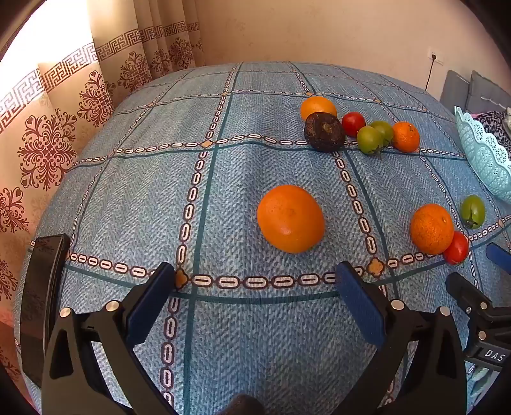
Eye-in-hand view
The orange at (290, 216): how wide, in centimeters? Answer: Around 3.6 cm, I'd say.
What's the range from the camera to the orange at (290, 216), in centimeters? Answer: Close to 10.2 cm.
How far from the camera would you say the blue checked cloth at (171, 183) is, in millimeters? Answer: About 153 mm from the camera.
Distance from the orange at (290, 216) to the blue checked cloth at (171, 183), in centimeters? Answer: Straight line: 10.4 cm.
